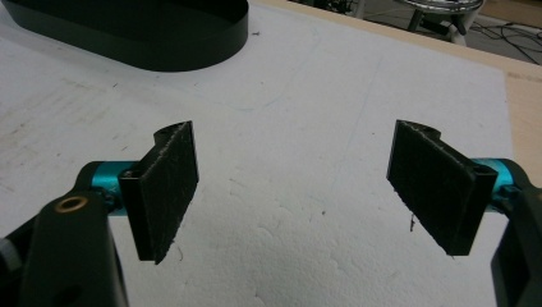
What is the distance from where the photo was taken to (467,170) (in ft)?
0.245

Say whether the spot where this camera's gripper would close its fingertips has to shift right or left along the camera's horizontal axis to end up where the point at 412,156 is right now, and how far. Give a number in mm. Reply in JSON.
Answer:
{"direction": "right", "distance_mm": 41}

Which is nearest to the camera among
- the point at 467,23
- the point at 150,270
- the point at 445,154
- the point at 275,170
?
the point at 445,154

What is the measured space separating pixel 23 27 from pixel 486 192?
0.425m

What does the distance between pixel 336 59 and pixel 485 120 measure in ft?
0.479

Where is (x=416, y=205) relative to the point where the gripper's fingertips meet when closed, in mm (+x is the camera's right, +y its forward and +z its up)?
(42, -16, -12)

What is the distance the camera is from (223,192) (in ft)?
0.595

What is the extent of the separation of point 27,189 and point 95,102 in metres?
0.086

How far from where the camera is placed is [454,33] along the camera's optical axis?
157.1 cm

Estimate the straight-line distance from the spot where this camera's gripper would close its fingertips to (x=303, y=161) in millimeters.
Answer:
90

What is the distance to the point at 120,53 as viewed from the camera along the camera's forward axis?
10.27 inches

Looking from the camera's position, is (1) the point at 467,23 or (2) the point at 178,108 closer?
(2) the point at 178,108

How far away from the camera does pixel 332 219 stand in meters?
0.172

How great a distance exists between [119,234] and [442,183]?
0.535ft

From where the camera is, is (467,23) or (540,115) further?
(467,23)

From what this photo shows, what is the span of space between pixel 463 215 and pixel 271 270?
103mm

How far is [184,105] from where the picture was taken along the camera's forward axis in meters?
0.235

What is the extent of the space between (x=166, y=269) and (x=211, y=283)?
26 mm

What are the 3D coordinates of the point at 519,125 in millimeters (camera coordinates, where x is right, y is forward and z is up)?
(215, 238, 23)

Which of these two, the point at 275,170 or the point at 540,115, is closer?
the point at 275,170

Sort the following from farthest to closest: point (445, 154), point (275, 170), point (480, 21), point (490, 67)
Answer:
point (480, 21) → point (490, 67) → point (275, 170) → point (445, 154)

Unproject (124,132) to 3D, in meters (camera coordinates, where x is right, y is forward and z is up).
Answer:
(-0.112, 0.212, 0.016)

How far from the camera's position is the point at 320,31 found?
0.330 meters

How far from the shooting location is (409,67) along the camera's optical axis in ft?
0.947

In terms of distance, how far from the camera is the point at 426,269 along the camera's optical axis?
155 millimetres

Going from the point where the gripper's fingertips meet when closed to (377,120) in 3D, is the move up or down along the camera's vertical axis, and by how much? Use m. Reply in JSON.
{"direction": "up", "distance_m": 0.034}

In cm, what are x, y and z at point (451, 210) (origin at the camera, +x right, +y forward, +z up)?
(5.3, 8.0, -1.7)
